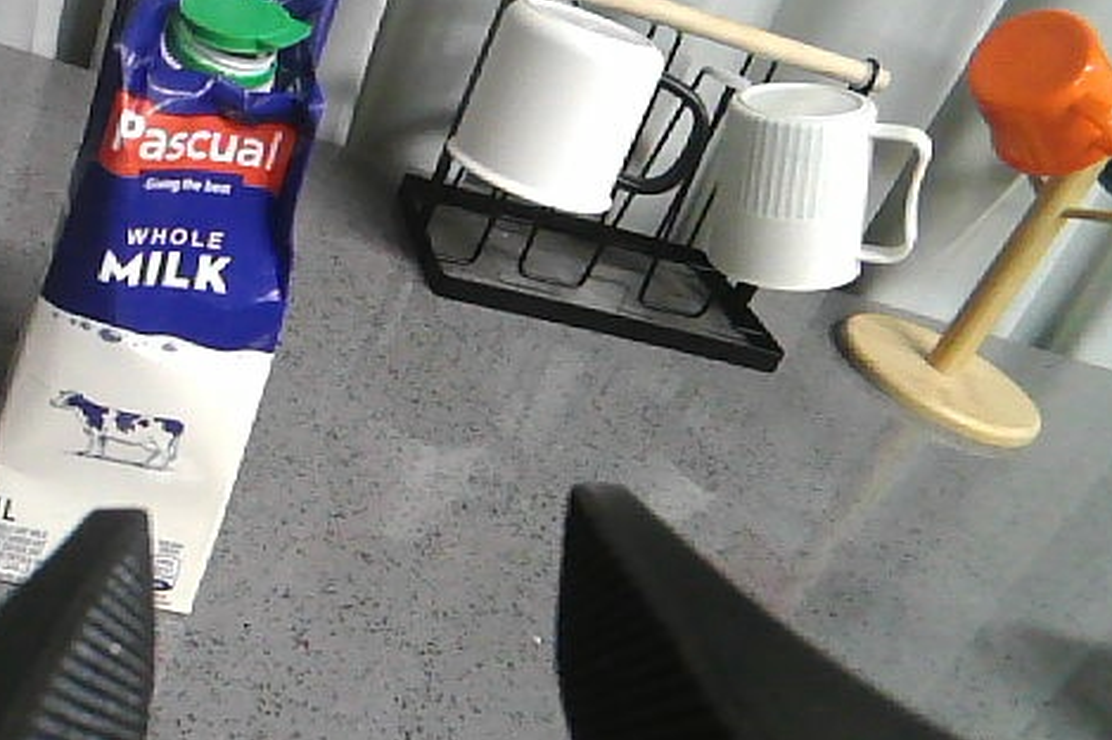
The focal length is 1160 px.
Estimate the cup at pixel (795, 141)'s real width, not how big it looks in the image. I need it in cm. 10.8 cm
